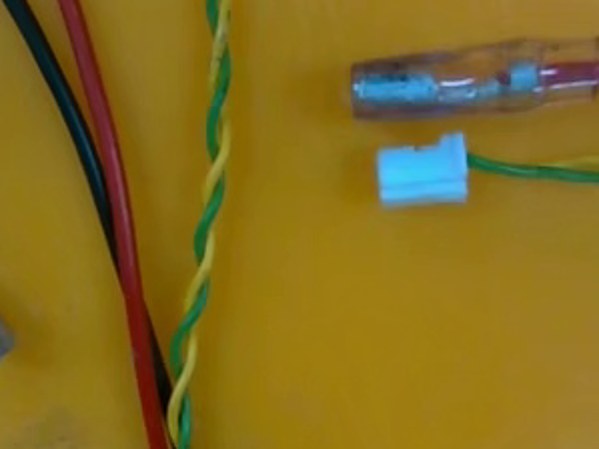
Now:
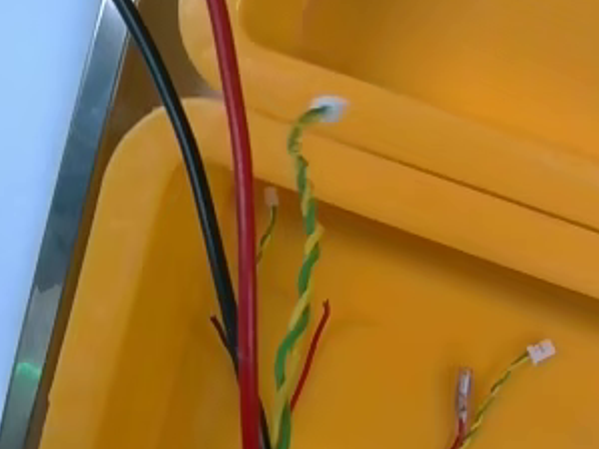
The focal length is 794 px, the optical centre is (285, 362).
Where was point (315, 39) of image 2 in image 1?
out of view
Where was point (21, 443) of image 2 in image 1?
out of view
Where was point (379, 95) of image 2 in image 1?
out of view
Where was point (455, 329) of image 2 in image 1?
out of view
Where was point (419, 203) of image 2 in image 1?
out of view
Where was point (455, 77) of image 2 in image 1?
out of view
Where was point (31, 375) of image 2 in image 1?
out of view
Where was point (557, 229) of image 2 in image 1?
out of view
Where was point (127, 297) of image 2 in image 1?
out of view
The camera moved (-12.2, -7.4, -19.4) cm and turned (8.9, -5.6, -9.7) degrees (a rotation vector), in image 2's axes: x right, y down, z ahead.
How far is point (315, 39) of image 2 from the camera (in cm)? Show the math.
In image 1: out of view, so can't triangulate
Estimated depth ≈ 25.2 cm
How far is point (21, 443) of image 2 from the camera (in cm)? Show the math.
In image 1: out of view, so can't triangulate
Estimated depth ≈ 27.2 cm
